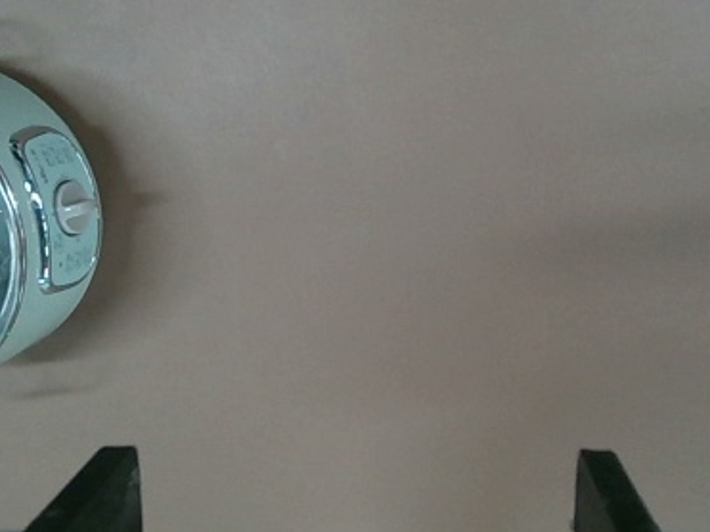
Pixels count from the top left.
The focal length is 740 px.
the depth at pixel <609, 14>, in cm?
The camera is 55.5 cm from pixel <609, 14>.
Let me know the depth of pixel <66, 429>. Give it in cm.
69.6 cm.
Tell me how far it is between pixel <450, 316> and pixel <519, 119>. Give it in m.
The distance is about 0.175 m.
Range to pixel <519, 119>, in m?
The camera is 0.583 m from pixel <519, 119>.
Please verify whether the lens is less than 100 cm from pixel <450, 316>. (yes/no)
Yes.
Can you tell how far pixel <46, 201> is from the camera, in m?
About 0.536 m from the camera.
